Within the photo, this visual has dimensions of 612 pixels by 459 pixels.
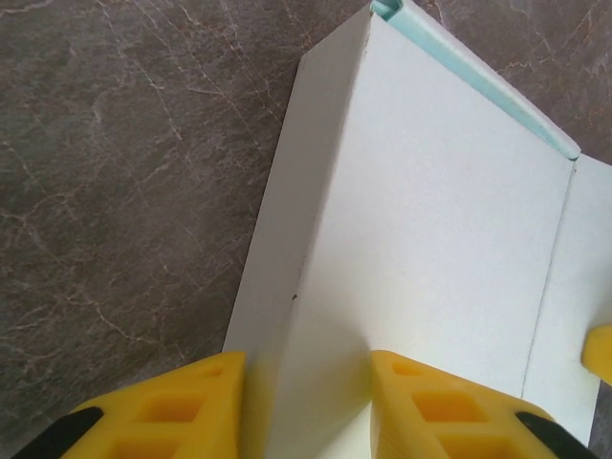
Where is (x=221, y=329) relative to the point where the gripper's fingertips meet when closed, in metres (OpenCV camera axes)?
(-0.025, -0.005, 0.020)

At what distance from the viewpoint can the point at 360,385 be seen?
89 millimetres

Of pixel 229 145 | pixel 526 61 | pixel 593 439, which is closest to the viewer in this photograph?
pixel 229 145

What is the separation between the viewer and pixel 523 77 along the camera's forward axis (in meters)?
0.192

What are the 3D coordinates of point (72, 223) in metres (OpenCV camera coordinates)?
(-0.056, -0.002, 0.092)

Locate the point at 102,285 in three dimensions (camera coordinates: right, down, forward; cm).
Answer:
(-5.1, 1.4, 9.6)

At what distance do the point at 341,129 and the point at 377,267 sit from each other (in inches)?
1.31

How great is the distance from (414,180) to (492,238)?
36mm

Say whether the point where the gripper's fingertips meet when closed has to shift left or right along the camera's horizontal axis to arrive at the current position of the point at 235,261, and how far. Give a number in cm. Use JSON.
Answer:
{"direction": "left", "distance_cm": 2.1}

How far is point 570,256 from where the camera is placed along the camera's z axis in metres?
0.131

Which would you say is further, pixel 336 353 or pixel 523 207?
pixel 523 207

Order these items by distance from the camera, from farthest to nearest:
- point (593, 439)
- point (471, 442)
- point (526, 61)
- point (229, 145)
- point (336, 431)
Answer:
1. point (593, 439)
2. point (526, 61)
3. point (229, 145)
4. point (336, 431)
5. point (471, 442)

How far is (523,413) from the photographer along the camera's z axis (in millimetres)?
62

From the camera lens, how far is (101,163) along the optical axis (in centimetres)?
9.5

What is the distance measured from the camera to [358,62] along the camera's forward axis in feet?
0.283

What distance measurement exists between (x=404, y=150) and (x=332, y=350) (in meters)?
0.051

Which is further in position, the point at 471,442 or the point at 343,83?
the point at 343,83

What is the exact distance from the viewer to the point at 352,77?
0.283 ft

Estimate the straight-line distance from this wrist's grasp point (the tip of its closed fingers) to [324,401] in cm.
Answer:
1.1

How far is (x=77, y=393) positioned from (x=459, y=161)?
117 mm

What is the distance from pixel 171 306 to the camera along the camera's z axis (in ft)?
0.347

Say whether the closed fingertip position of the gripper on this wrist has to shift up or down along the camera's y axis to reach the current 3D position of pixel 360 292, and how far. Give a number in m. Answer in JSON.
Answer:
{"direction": "up", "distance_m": 0.020}

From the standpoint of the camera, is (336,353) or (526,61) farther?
(526,61)

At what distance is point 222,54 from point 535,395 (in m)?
0.151

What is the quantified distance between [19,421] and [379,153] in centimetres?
10.7

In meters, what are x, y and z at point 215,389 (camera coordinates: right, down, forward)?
(-0.016, 0.031, 0.072)

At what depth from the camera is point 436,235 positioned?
0.100m
